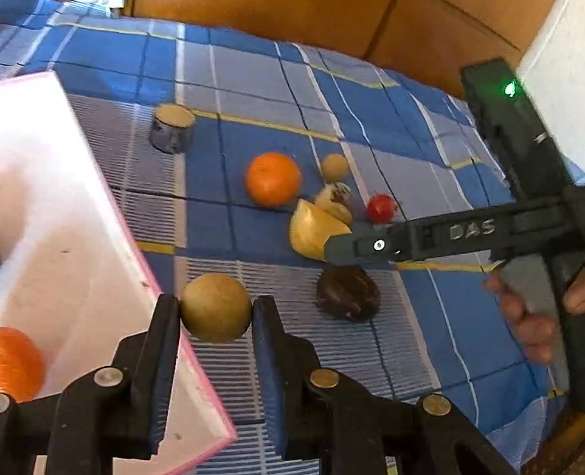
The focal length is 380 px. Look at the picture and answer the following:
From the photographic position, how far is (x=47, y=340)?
0.514 feet

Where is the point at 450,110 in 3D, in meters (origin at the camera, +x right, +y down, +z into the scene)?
(0.293, -0.215, 0.601)

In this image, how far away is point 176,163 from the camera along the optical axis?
27.4cm

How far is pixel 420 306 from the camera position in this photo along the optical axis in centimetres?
28.6

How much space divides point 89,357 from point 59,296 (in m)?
0.039

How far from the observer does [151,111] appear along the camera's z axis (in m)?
0.298

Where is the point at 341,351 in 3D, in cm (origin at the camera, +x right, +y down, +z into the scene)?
(3.3, 7.3, 23.2)

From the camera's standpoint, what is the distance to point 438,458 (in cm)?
5.6

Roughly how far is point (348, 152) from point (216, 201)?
169mm

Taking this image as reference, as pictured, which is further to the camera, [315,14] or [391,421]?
[315,14]

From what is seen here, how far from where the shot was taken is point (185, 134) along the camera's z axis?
0.890 feet

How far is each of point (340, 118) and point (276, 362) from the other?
37.3 centimetres

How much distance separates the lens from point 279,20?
1.624 feet

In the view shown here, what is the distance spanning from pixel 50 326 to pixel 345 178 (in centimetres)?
27.6

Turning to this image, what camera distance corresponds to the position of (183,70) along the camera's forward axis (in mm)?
357

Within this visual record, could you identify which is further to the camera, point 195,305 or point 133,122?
point 133,122

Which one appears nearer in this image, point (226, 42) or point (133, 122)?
point (133, 122)
